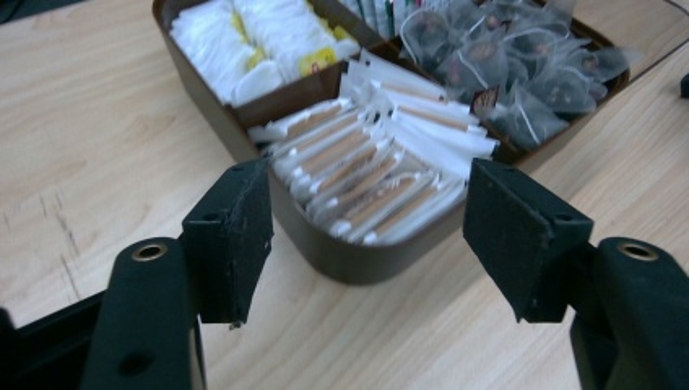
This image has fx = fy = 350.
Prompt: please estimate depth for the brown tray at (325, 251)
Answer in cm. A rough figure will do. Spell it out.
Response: eighteen centimetres

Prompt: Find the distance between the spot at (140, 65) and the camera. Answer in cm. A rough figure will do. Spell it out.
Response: twenty-nine centimetres

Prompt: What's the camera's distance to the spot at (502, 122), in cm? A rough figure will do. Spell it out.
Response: twenty-one centimetres

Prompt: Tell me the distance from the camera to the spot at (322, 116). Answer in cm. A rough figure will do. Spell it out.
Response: twenty-one centimetres

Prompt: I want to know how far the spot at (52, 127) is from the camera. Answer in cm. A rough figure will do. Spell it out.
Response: twenty-six centimetres

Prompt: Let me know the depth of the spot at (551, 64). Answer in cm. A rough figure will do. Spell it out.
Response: twenty-three centimetres

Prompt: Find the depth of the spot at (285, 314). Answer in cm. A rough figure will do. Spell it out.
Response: twenty centimetres

